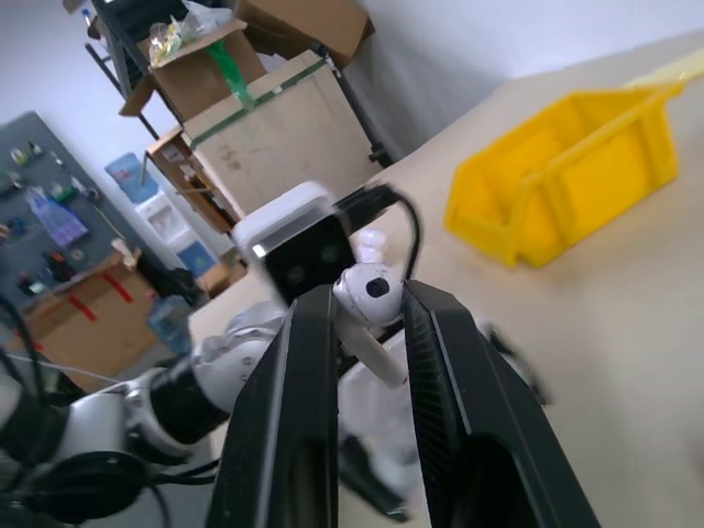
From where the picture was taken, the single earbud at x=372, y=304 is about 9.7 cm away.
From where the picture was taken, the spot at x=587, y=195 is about 32.7 cm away.
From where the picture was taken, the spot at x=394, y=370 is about 11.8 cm away.
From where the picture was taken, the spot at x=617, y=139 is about 31.4 cm away.
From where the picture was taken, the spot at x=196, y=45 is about 89.1 cm away.
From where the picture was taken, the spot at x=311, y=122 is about 104.7 cm away.
